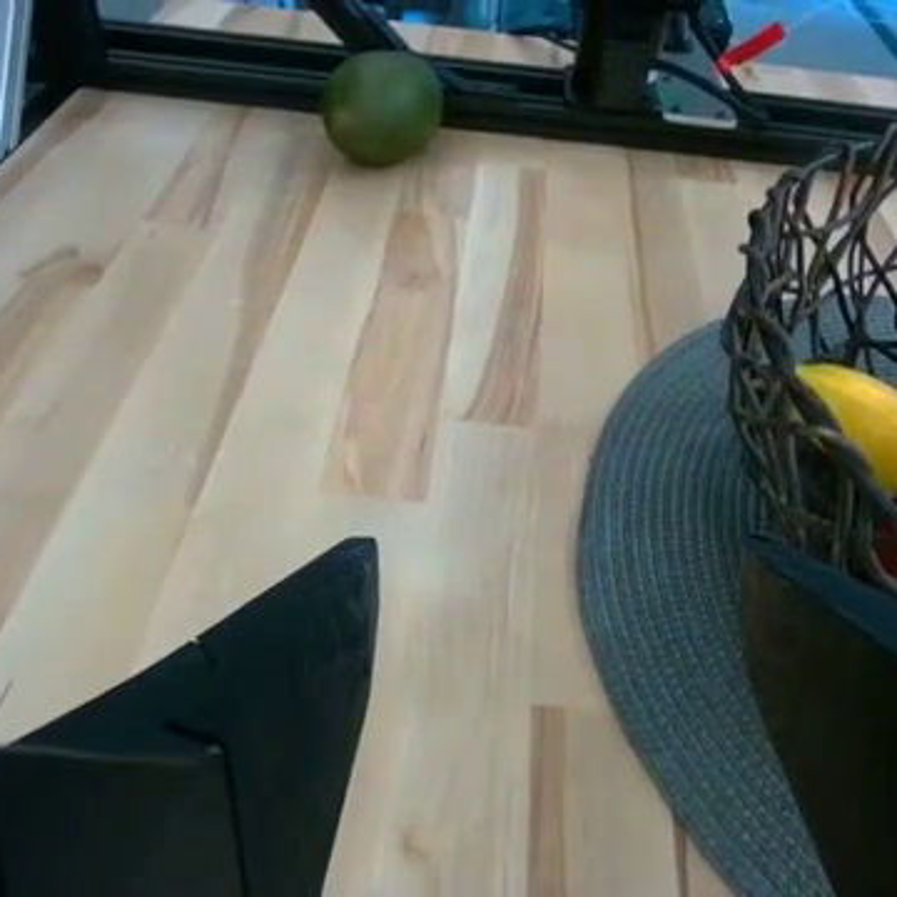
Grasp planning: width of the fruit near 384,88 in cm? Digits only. 7.1
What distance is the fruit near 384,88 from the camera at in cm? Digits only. 47.1
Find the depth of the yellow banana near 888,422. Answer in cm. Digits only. 29.8
